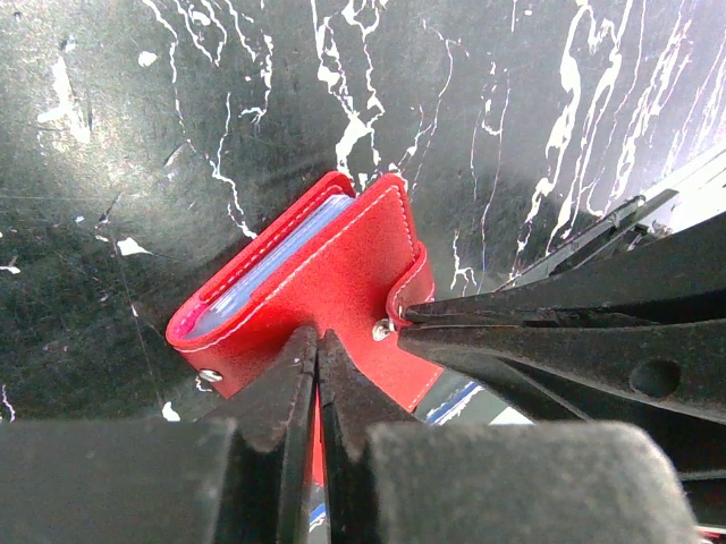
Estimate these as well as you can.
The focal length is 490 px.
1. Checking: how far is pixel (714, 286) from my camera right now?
100 mm.
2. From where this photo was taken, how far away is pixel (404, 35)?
150 mm.
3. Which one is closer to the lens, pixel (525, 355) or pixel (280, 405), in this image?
Pixel (280, 405).
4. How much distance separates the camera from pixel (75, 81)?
92 mm.
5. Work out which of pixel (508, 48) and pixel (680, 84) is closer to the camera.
Pixel (508, 48).
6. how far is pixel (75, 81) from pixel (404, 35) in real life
96 mm.
